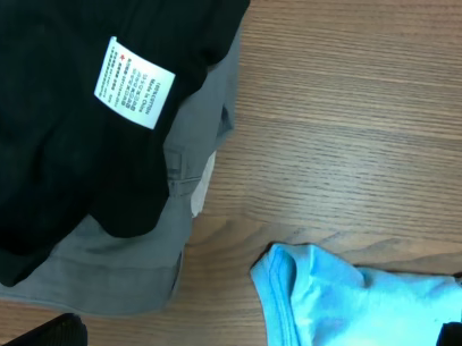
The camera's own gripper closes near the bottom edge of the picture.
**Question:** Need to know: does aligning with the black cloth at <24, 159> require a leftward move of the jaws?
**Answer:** yes

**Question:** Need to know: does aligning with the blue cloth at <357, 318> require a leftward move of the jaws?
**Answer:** no

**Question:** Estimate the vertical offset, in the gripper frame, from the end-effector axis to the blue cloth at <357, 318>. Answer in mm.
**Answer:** down 157 mm

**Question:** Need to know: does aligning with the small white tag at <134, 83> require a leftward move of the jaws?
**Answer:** yes

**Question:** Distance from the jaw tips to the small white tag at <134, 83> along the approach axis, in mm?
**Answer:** about 86 mm

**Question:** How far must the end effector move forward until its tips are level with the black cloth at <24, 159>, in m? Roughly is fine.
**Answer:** about 0.09 m

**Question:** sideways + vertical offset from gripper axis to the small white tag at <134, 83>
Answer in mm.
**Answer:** left 52 mm, up 51 mm

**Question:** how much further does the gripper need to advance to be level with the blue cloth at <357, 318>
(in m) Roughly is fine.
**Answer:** about 0.17 m

